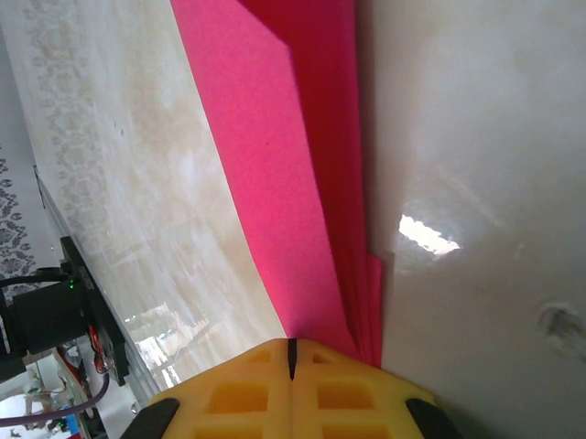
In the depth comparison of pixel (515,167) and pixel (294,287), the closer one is pixel (515,167).
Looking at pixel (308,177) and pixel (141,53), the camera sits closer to pixel (308,177).
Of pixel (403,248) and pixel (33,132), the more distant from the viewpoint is pixel (33,132).
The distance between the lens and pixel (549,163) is 4.3 cm.
